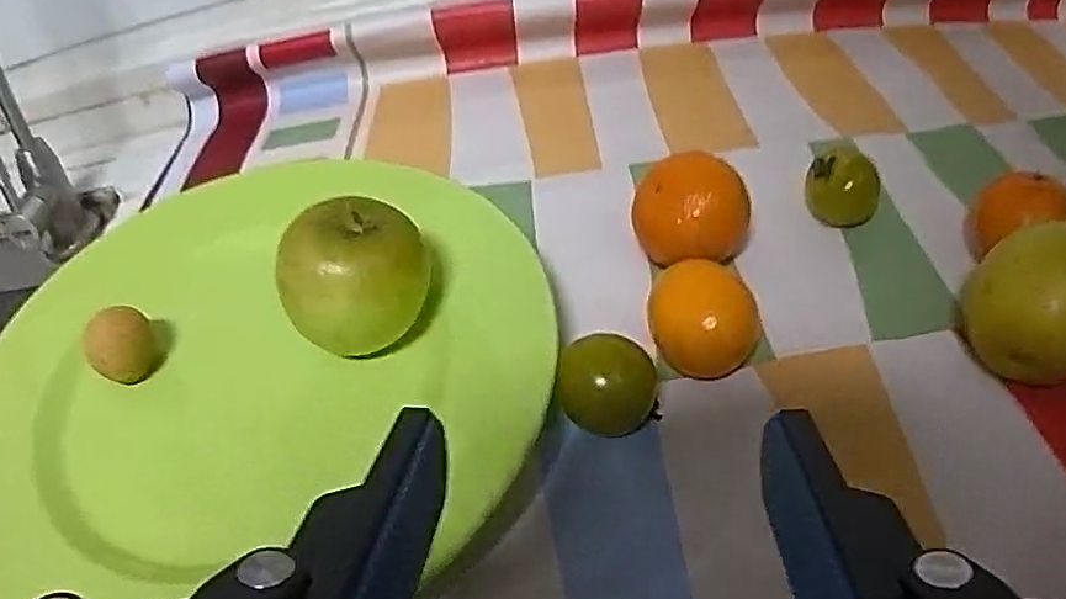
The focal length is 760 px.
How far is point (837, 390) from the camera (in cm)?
21.5
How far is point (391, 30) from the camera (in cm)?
37.1
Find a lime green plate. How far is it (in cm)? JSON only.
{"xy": [94, 487], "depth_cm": 19.1}
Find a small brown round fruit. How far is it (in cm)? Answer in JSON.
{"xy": [121, 343], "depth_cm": 21.7}
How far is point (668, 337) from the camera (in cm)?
21.5
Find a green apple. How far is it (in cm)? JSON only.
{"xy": [354, 265], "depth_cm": 21.1}
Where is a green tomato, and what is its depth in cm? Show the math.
Pixel: (841, 187)
Opposite edges: (842, 148), (842, 227)
Apparent span = 227 - 148 = 79 px
True span ≈ 2.9 cm
Depth = focal length * true span / apparent span = 760 * 2.9 / 79 = 27.9 cm
